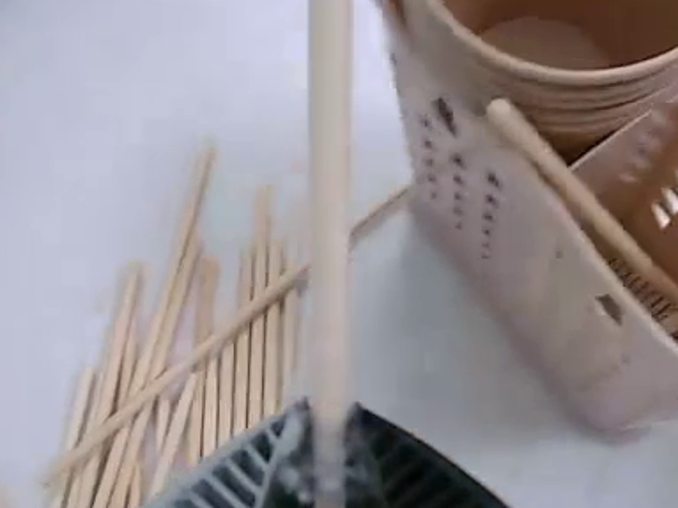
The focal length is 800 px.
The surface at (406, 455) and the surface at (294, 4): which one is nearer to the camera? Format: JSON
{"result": "surface at (406, 455)"}
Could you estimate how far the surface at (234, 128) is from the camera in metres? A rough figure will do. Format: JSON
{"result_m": 0.35}
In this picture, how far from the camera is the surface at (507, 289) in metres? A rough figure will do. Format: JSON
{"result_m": 0.28}
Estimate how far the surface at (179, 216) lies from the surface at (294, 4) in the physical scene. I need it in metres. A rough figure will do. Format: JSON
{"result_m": 0.11}
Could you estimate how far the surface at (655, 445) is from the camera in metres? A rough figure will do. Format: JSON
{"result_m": 0.31}
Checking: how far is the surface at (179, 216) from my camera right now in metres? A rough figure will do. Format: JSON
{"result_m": 0.34}
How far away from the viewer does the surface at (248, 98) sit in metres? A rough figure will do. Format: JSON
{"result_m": 0.35}
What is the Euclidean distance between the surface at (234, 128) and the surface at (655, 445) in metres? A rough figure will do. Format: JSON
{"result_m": 0.21}
